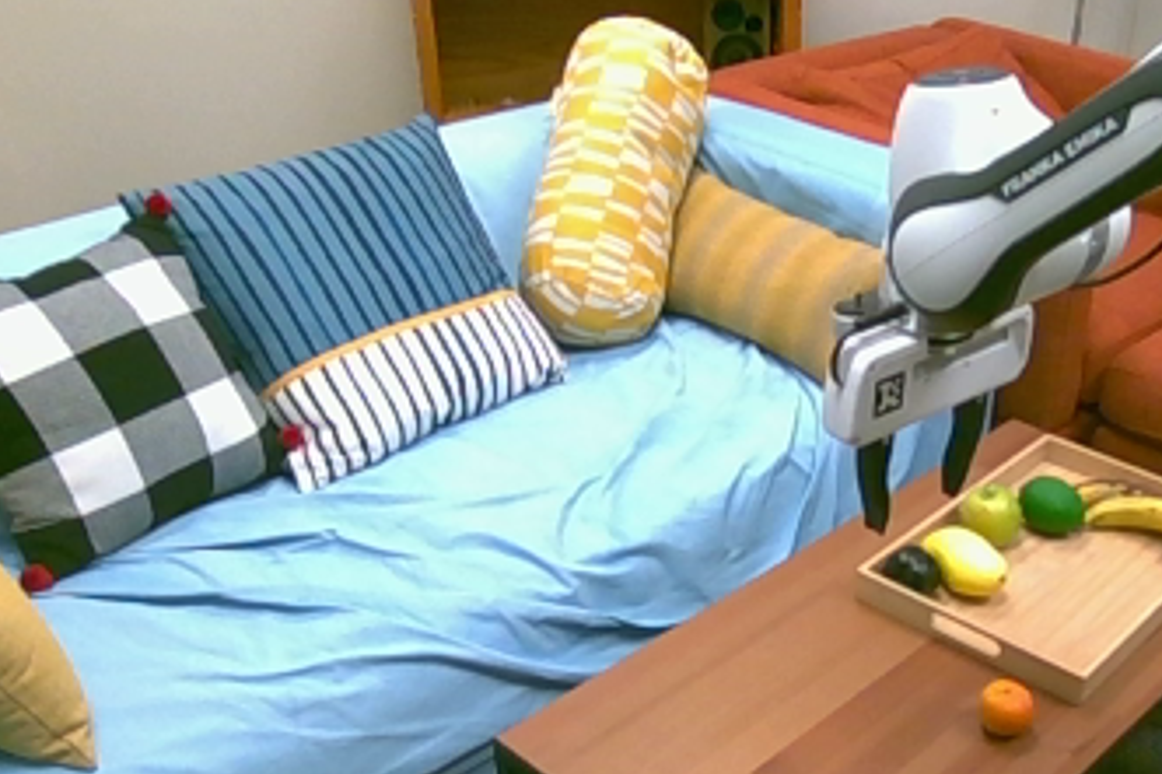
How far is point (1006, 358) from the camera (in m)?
1.114
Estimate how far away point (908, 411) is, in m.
1.062
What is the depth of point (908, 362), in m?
1.039
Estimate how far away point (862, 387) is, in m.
1.014
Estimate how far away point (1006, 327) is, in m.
1.099
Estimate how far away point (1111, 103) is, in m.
0.771
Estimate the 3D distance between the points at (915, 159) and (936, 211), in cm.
11.5
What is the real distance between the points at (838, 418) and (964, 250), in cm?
20.9
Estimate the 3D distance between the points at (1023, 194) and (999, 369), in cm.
30.1
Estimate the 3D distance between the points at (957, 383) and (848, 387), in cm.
11.4
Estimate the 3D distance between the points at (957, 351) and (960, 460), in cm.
11.3
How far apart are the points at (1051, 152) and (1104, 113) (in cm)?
3.8
